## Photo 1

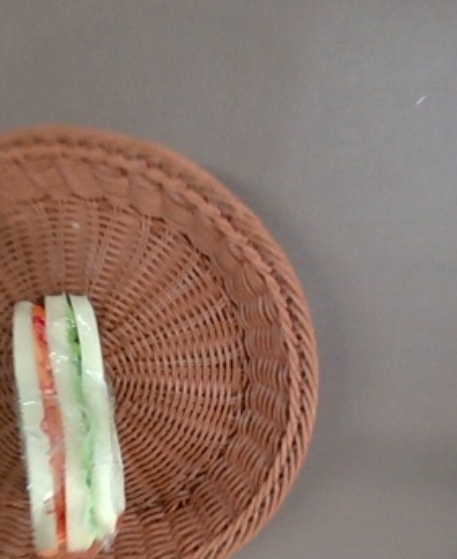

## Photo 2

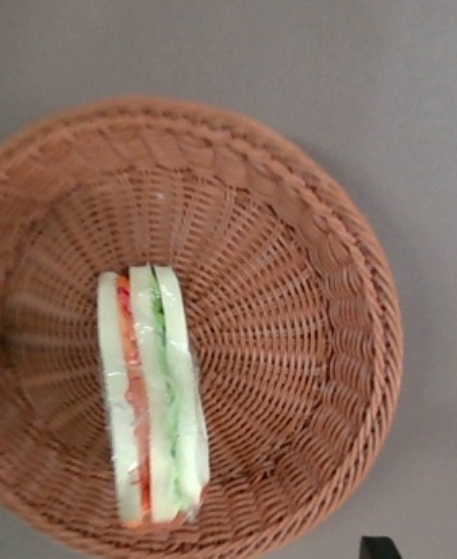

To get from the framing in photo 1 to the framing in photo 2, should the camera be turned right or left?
left
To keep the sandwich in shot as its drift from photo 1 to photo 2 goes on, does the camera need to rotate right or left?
right
